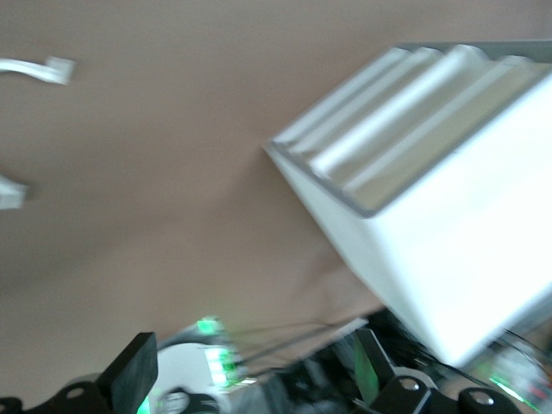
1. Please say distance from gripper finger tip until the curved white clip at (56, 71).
396 millimeters
